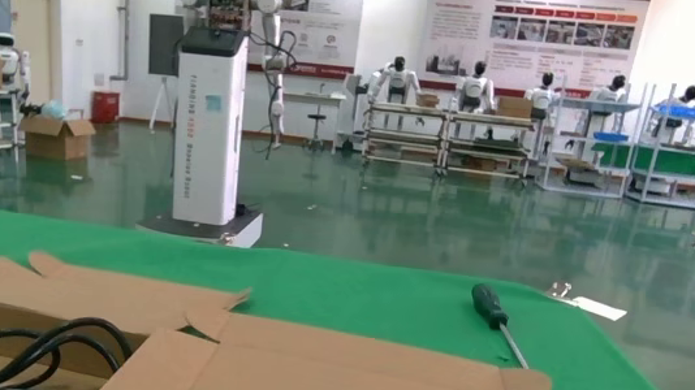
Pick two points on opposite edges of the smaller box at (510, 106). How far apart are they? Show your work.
Actual size ≈ 39.0 cm
Edge pixels: (497, 105), (532, 109)
Size in the image = √((532 − 497)² + (109 − 105)²) = 35 px
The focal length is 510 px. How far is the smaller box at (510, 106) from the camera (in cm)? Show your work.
Depth = focal length × actual size / size in the image = 510 × 39.0 / 35 = 568.3 cm
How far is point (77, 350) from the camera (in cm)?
45.2
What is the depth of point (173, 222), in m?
2.591
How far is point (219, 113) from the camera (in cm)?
246.8
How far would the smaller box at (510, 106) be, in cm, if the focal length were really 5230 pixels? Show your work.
Depth = focal length × actual size / size in the image = 5230 × 39.0 / 35 = 5827.7 cm
